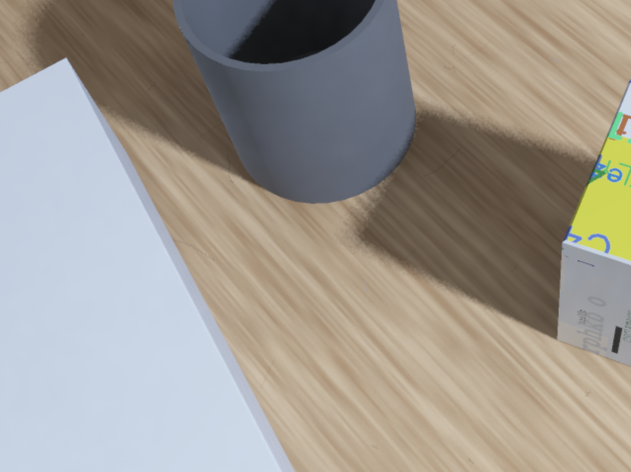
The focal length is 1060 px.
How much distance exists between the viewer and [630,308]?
1.123 feet

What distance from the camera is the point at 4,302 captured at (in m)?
0.361

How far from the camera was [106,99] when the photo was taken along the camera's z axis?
19.08 inches

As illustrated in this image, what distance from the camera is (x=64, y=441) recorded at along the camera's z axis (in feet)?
1.096

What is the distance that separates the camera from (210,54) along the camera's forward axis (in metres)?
0.366

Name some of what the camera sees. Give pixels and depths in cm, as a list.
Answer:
- mug (290,14): 44.7 cm

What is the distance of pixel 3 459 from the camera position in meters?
0.335

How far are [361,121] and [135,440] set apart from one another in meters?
0.145

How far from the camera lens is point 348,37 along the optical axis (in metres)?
0.359

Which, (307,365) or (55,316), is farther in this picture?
(307,365)

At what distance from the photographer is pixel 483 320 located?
403 millimetres

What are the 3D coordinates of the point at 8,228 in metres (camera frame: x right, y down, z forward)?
(-0.108, -0.003, 0.375)

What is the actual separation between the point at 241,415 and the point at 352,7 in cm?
19.0

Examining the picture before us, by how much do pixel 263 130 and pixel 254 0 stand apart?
0.068 metres

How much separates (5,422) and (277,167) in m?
0.143

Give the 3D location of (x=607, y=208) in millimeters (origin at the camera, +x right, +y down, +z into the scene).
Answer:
(90, -9, 325)
